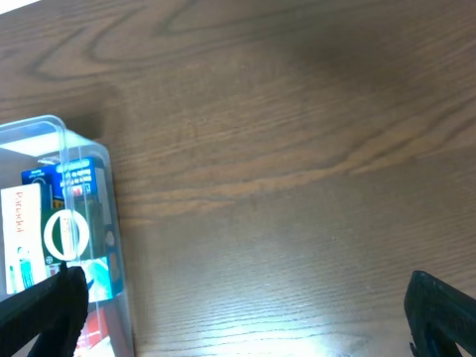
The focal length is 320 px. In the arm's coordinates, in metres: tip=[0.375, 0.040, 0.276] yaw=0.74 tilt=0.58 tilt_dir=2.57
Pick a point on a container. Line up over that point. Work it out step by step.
Container: at (21, 157)
Spot straight below the gripper: (287, 238)
Gap right in the image ≈ -0.331 m
Gap up in the image ≈ 0.099 m
Image right, in the arm's axes = (cos(yaw), sin(yaw)) = (cos(0.74), sin(0.74)) = (0.738, 0.674)
Image up, in the arm's axes = (-sin(yaw), cos(yaw)) = (-0.674, 0.738)
Move = gap right × image right + gap up × image up = -0.331 × (0.738, 0.674) + 0.099 × (-0.674, 0.738) = (-0.311, -0.150) m
Target = tip + move = (0.375, 0.040) + (-0.311, -0.150) = (0.064, -0.110) m
Distance to move = √((-0.311)² + (-0.150)²) = 0.345 m
Lined up already (within 0.02 m)? 0.345 ≥ 0.02, so no
